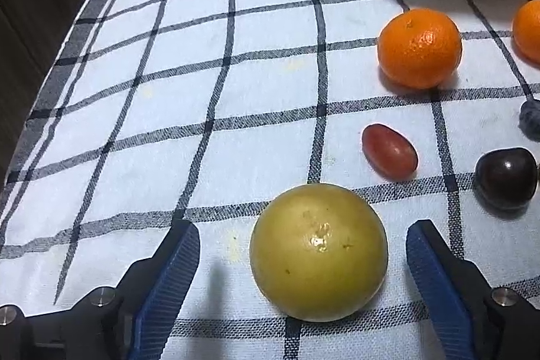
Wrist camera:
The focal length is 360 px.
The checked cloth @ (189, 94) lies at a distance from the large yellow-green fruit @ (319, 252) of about 14.2 centimetres.
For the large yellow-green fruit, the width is 4.3 centimetres.
